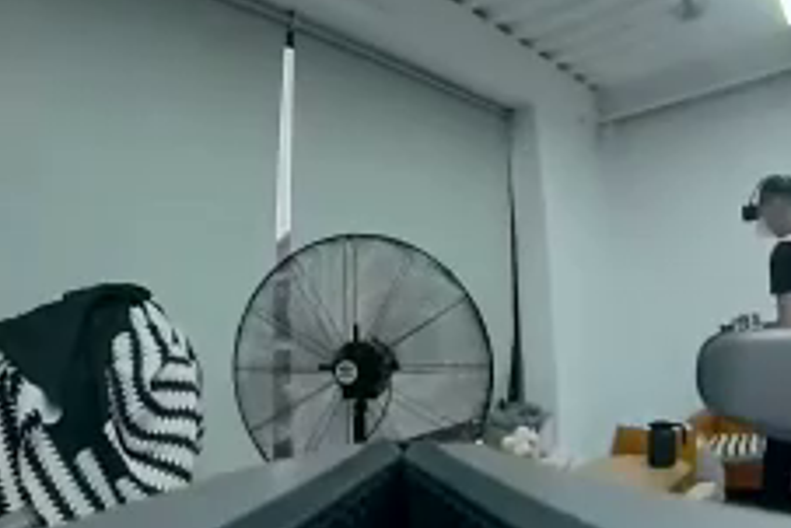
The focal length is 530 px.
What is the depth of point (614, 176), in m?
3.656
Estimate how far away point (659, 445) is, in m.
2.058
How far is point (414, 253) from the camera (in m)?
1.452
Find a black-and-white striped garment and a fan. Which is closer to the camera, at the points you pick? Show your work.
Black-and-white striped garment: pixel (5, 463), depth ≈ 82.8 cm
Fan: pixel (355, 344), depth ≈ 144.3 cm
Compare the depths: 82.8 < 144.3
Closer: black-and-white striped garment
